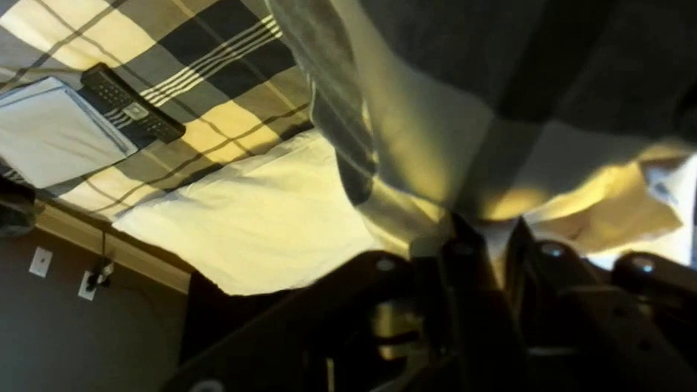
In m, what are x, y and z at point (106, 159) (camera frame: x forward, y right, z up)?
(1.061, -0.461, 0.071)

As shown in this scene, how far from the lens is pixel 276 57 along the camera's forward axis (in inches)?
35.15

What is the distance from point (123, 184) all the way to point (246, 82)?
15.13 inches

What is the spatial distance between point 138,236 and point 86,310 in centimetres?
142.5

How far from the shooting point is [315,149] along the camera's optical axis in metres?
1.012

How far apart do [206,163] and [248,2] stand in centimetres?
39.6

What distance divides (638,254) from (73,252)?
2675 mm

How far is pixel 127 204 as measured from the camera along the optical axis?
119.2 cm

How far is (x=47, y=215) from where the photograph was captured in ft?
7.905

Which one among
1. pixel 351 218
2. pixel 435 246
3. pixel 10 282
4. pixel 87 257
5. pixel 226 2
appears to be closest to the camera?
pixel 435 246

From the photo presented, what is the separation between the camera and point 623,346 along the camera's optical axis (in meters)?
0.087

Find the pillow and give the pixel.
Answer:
[563, 30]

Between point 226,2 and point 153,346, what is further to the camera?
point 153,346

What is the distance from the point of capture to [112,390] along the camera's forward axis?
2.415m

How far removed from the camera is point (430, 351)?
12.4 centimetres

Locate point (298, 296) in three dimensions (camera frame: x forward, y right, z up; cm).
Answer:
(11.1, -1.0, -2.0)

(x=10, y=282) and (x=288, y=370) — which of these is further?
(x=10, y=282)

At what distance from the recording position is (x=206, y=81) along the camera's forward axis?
93.0 centimetres
